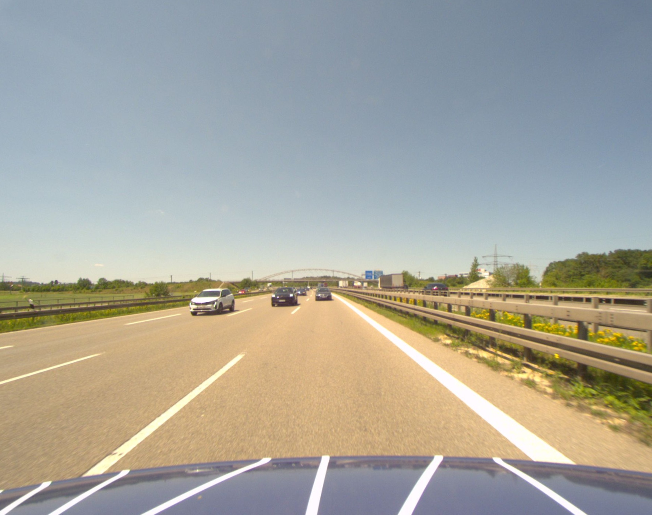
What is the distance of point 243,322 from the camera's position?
53.6 ft

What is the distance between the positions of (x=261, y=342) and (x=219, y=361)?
101 inches

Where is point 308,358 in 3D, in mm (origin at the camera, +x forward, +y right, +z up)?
(7595, -416, -2363)

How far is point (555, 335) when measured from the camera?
26.1ft

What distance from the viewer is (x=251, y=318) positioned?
1818 cm

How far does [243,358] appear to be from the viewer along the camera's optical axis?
25.7ft

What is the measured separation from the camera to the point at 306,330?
12510 millimetres

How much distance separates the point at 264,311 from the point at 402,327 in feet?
43.1

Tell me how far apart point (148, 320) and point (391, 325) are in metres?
14.4

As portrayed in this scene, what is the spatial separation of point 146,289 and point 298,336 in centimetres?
6758

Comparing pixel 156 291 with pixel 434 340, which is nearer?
pixel 434 340

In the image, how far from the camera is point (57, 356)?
28.9 feet

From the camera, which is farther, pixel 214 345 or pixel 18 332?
pixel 18 332

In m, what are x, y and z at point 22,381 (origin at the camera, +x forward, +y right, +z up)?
(6.31, -5.94, -2.42)

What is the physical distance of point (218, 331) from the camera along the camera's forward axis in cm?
1307

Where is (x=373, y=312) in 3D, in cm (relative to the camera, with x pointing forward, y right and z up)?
(1945, 276, -324)

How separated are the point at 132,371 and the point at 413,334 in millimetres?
8022

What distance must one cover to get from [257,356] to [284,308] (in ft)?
58.1

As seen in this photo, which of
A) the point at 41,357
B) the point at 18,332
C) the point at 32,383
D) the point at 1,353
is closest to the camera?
the point at 32,383

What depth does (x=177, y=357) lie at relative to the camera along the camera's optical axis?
8.14m

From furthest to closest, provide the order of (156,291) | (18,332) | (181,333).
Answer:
(156,291) > (18,332) > (181,333)

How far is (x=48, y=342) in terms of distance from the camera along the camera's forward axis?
37.4 feet

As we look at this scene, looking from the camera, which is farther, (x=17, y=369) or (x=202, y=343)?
(x=202, y=343)
